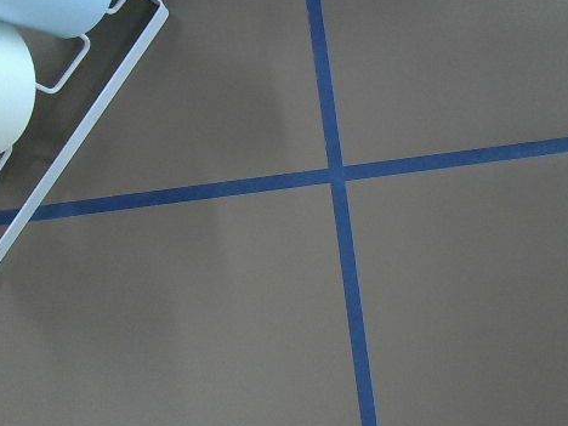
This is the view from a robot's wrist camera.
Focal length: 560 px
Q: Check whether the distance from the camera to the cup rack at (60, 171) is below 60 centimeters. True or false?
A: True.
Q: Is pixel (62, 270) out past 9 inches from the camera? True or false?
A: True.
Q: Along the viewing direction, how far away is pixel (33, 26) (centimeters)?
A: 29.6
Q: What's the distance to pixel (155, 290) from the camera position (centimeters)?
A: 37.4
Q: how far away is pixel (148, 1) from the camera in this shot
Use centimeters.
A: 38.8
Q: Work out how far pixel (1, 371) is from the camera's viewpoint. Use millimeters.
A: 379
